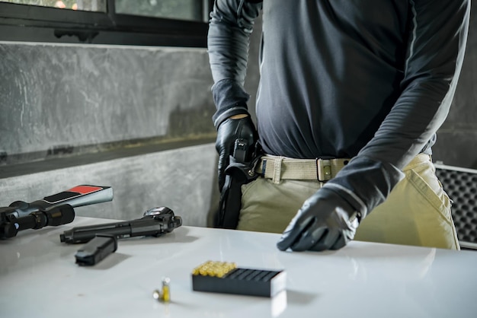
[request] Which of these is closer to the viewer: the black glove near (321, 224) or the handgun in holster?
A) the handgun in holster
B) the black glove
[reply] B
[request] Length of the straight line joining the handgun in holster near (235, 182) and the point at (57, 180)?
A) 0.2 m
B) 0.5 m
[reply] B
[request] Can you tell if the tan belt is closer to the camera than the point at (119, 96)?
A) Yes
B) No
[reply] A
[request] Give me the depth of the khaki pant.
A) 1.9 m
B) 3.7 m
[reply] A
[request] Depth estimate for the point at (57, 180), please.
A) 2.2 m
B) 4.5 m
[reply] A
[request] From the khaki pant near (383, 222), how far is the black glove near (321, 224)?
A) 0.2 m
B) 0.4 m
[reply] B
